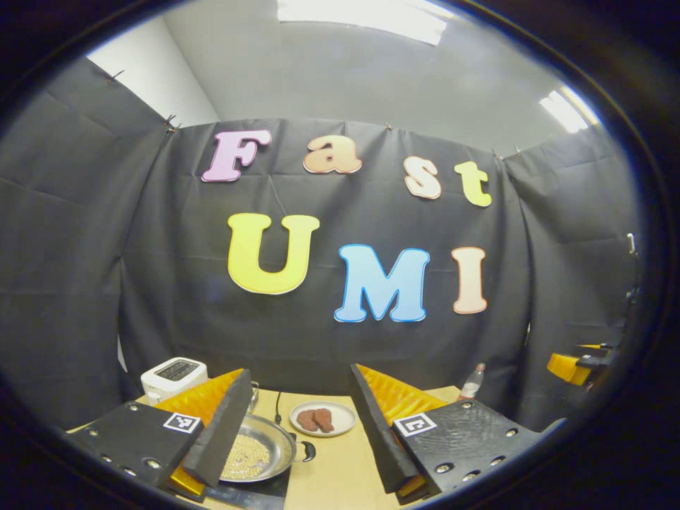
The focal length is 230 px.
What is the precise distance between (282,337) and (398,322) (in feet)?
1.462

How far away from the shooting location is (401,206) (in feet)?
2.911

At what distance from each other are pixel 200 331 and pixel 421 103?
2445mm

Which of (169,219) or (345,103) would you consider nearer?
(169,219)

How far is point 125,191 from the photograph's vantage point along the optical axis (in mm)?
649

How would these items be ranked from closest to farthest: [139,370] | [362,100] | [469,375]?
[139,370], [469,375], [362,100]

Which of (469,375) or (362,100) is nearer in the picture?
(469,375)

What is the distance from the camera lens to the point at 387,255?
85.3 centimetres

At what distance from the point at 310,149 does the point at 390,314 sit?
83.8 centimetres

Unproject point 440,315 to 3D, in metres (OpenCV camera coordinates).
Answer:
(0.427, 0.278, 0.852)

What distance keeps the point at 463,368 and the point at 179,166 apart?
1.741m

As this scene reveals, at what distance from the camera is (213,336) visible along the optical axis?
2.335ft

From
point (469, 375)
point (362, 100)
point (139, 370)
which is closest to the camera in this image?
point (139, 370)

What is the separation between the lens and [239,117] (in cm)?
171.9

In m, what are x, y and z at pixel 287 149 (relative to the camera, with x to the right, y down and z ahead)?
(-0.213, -0.525, 0.873)

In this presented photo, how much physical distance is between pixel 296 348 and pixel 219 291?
1.228 ft

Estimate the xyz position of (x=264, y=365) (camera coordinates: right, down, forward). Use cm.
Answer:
(-27.1, 48.1, 73.0)

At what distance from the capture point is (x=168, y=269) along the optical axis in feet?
2.356

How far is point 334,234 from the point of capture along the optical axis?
83.7 cm

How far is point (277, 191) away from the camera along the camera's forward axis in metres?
0.837

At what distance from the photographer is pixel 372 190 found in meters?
0.882

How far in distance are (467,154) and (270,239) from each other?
1.135 meters

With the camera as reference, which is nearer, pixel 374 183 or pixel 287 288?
pixel 287 288
